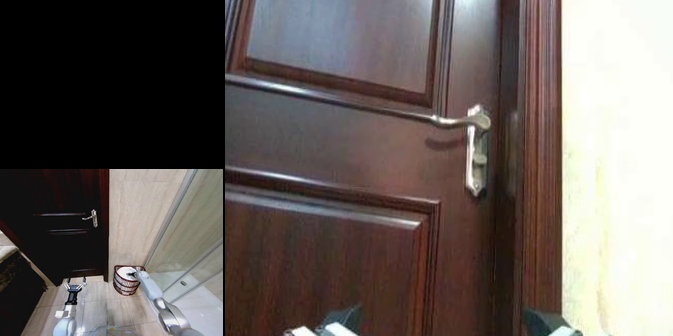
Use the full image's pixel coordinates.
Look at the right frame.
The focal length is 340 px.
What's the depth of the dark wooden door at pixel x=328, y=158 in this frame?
63.5 cm.
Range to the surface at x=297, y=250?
58.9 cm.
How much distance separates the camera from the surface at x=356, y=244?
61.5 cm.
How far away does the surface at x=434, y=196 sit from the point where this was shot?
66.5 cm.
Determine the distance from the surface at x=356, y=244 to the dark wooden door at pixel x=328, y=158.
13.5 cm.
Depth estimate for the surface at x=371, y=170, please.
64.9 cm.
